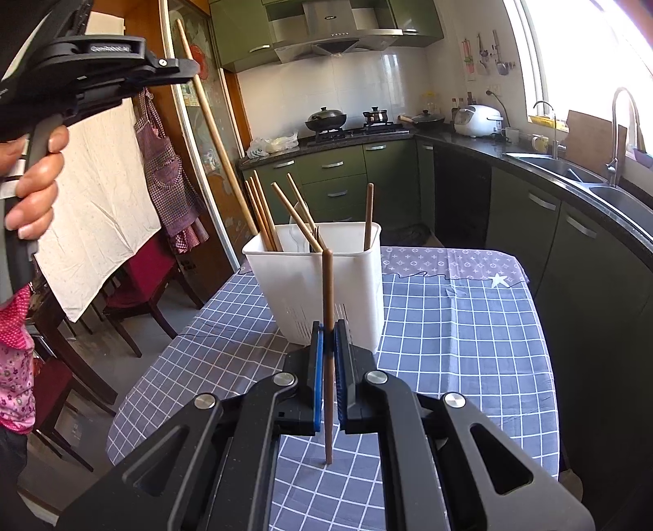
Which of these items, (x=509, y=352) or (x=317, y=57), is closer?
(x=509, y=352)

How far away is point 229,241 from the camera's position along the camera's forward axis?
1397mm

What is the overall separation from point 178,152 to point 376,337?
51.25 inches

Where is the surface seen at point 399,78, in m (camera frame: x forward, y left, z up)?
(1.700, -0.673, 1.716)

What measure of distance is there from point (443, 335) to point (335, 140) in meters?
1.640

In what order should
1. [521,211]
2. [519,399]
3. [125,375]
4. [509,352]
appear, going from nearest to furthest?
1. [519,399]
2. [509,352]
3. [521,211]
4. [125,375]

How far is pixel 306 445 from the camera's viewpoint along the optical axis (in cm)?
22.2

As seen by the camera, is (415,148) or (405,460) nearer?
(405,460)

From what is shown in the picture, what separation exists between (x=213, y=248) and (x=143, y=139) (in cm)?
78.3

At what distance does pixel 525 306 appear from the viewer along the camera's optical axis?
0.295 m

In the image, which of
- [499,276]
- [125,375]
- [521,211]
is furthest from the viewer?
[125,375]

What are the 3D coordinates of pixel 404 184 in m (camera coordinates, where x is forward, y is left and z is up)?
(1.761, -0.604, 0.640)

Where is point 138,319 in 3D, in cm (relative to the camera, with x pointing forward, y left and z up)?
(169.2, 159.6, -42.8)

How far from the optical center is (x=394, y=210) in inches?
74.28

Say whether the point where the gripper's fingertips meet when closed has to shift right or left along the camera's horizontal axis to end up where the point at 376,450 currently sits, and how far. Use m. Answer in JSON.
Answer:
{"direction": "right", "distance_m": 0.052}

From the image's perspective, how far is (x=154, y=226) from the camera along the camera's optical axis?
1.099 meters

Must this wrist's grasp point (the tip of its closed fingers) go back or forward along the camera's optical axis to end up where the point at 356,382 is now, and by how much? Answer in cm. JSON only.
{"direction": "back", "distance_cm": 5.2}

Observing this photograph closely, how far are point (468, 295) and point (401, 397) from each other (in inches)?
13.86

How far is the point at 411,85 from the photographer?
1732mm

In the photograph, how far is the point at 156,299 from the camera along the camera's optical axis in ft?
3.954

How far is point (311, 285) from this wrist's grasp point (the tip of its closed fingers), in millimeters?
130

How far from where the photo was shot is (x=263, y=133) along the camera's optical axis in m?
1.967

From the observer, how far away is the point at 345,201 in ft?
6.013

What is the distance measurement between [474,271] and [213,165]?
1.423 metres

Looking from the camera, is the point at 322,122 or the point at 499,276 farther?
the point at 322,122

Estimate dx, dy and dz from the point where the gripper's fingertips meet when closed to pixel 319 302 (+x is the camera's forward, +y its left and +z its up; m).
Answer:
(0.140, 0.007, 0.002)

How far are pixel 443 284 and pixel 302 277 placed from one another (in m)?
0.255
